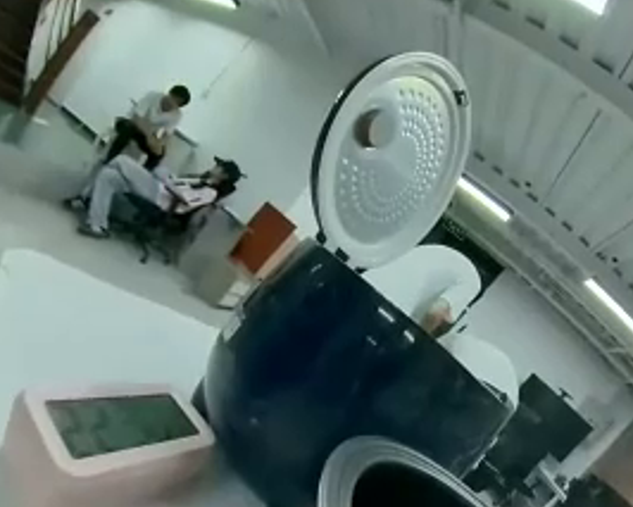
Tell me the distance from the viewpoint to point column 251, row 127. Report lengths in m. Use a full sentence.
Point column 251, row 127 has a depth from the camera of 3.842m.
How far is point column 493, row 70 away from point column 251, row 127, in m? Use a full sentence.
In the real scene, point column 493, row 70 and point column 251, row 127 are separated by 2.305m, point to point.
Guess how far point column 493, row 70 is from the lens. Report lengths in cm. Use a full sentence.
The estimated depth of point column 493, row 70 from the camera is 262.9cm.
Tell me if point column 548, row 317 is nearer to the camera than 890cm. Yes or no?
Yes
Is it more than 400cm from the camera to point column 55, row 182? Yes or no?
No
